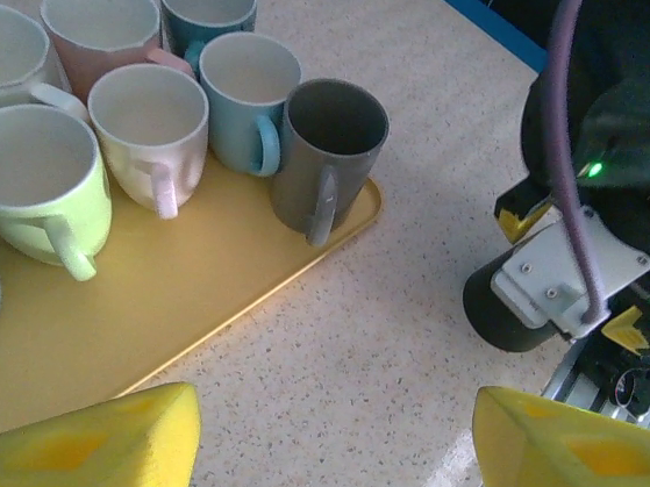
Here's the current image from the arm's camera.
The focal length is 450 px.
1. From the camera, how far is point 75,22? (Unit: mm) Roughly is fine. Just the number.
346
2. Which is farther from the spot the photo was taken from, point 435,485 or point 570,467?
point 435,485
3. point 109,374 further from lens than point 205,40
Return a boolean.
False
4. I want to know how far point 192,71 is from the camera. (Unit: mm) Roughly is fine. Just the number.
352
